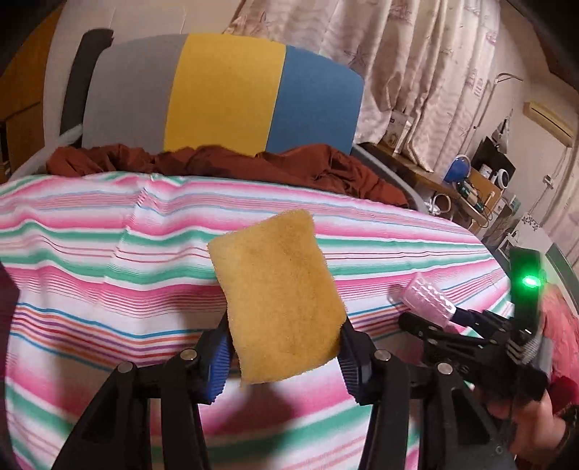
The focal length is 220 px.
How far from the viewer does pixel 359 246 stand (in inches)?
10.50

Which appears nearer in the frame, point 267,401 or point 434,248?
point 267,401

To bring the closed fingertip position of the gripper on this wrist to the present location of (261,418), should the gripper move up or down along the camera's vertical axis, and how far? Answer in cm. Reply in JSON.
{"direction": "down", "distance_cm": 6.2}

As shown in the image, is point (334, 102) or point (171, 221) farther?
point (334, 102)

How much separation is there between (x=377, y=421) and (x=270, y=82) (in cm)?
84.2

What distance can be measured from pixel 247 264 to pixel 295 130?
2.521ft

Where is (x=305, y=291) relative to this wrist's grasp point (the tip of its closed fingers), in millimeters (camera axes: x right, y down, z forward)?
(10, -16, -26)

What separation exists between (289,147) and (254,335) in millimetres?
791

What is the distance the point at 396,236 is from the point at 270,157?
320 millimetres

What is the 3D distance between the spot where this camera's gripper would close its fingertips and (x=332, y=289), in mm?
37

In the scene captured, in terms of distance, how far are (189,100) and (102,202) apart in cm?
57.7

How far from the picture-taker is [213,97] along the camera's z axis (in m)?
0.574

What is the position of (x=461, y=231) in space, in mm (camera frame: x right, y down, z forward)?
(506, -61, 490)

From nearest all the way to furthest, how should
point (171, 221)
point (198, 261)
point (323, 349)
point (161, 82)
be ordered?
point (323, 349) < point (198, 261) < point (171, 221) < point (161, 82)

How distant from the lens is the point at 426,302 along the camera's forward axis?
0.192 m

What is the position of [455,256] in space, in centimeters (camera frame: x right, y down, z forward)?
(34.2, 0.7, 35.1)

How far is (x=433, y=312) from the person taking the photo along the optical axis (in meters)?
0.187

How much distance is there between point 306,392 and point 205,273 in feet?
0.380

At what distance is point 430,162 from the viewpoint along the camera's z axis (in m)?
1.113

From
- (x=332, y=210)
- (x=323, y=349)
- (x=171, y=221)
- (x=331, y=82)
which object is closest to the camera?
(x=323, y=349)

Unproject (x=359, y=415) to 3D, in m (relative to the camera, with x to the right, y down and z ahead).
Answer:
(0.051, 0.111, 0.115)

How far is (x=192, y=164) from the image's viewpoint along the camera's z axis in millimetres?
282

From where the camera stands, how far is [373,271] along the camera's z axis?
0.782 ft

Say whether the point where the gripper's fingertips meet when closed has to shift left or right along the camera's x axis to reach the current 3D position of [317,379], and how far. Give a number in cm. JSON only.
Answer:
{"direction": "right", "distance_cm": 2.2}

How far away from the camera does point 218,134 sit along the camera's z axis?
0.657m

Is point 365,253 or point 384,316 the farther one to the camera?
point 365,253

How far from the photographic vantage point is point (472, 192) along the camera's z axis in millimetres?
1200
